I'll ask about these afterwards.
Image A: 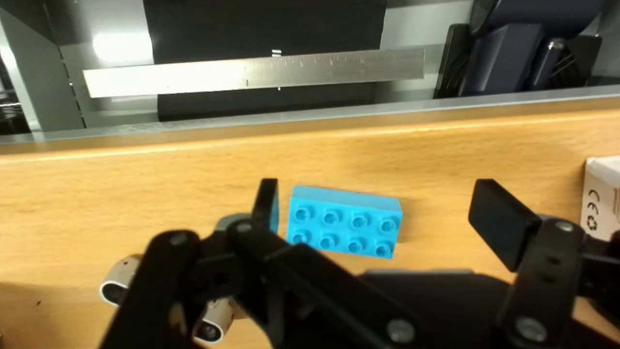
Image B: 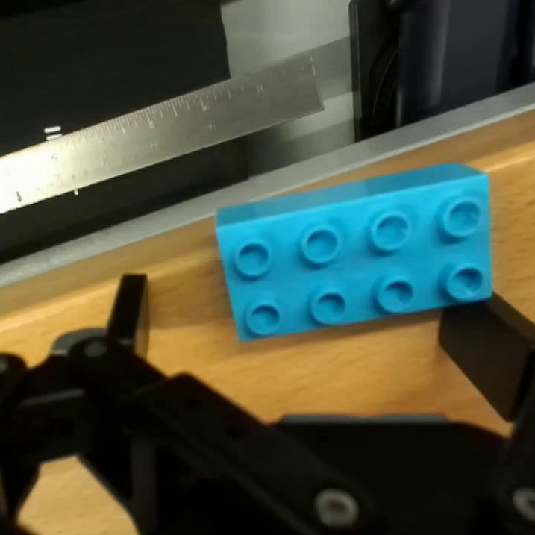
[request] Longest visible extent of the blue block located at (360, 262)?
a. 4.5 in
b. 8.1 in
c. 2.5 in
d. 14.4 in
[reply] c.
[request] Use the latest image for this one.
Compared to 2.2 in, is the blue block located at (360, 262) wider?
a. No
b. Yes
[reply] a.
